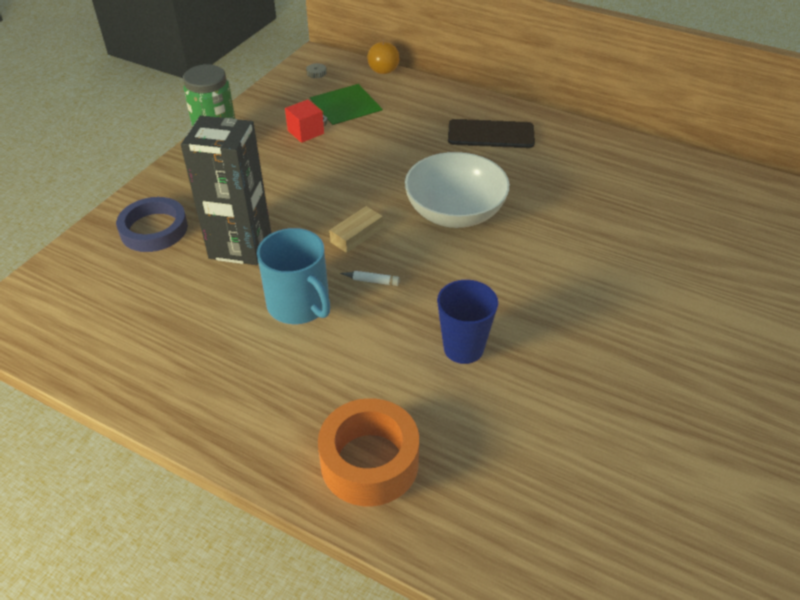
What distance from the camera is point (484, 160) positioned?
4.046 ft

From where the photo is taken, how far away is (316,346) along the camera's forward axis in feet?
3.397

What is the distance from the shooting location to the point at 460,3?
1407 mm

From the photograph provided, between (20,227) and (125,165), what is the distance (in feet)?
1.218

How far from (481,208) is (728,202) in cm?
39.1

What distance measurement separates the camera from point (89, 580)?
1.513 meters

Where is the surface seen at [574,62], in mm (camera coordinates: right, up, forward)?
(304, 414, 1372)

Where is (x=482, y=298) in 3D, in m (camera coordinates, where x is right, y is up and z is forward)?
(0.105, 0.002, 0.998)

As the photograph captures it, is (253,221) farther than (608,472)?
Yes

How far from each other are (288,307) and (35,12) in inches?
108.43

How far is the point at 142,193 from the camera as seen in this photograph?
1.262m

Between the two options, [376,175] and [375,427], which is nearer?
[375,427]

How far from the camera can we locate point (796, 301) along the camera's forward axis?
1.088 meters

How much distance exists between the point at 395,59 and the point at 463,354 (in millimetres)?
722

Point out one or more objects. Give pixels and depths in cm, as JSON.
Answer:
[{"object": "mug", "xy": [294, 287], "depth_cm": 101.3}, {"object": "block", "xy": [304, 121], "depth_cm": 133.2}]

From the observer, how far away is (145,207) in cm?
121.2

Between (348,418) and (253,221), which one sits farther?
(253,221)

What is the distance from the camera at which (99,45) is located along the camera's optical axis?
9.742ft
